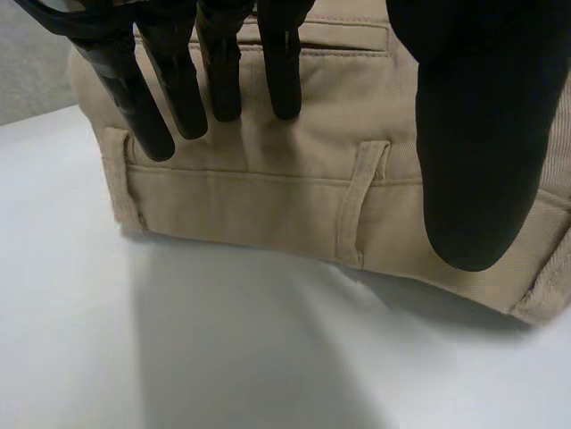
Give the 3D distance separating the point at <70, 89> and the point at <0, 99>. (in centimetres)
9.9 cm

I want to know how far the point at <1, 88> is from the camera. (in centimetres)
53.8 cm

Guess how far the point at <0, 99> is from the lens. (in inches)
21.4 in

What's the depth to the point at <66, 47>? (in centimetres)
54.4 cm

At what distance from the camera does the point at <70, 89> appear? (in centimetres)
57.0 cm

